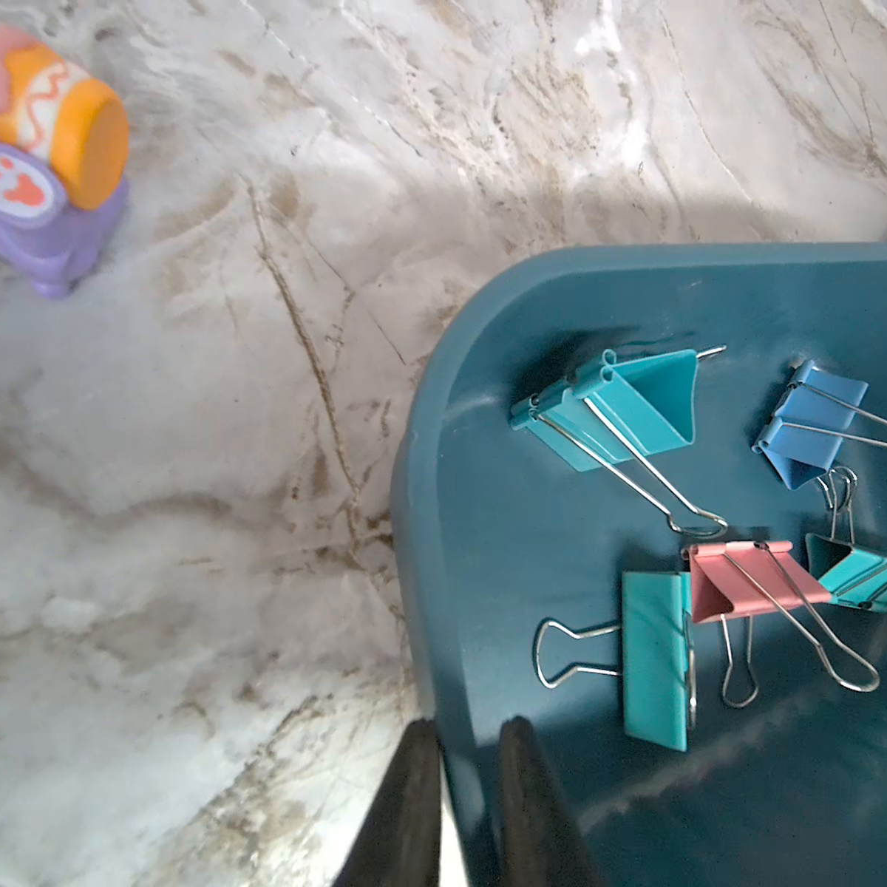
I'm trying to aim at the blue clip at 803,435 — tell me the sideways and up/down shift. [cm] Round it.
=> 13 cm to the right / 1 cm up.
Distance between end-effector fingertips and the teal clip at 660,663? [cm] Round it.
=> Roughly 9 cm.
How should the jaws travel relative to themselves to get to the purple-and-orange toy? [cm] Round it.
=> 9 cm to the left / 9 cm up / 5 cm forward.
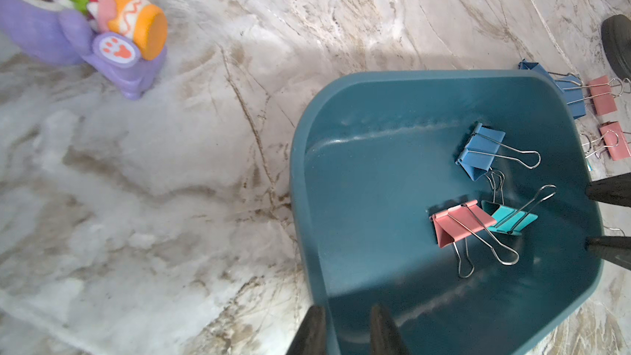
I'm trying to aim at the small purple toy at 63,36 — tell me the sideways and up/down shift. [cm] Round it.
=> 12 cm to the left / 9 cm up.
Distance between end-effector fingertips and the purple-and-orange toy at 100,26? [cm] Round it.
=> Roughly 16 cm.
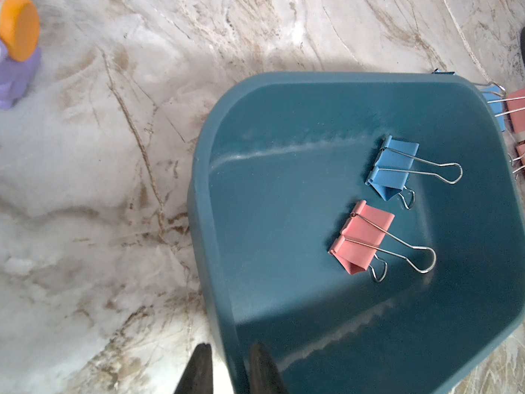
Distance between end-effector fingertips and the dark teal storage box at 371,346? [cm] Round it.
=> Roughly 12 cm.
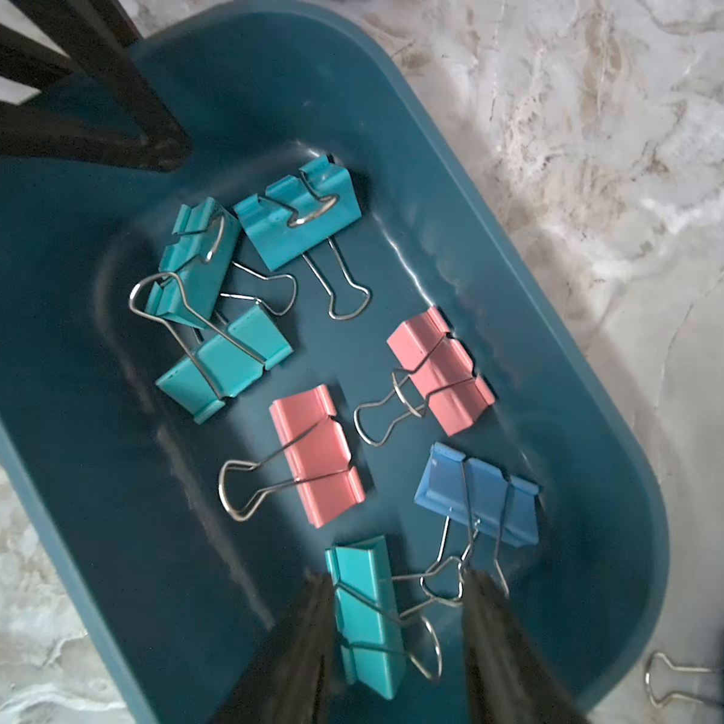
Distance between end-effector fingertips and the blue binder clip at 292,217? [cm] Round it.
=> Roughly 14 cm.
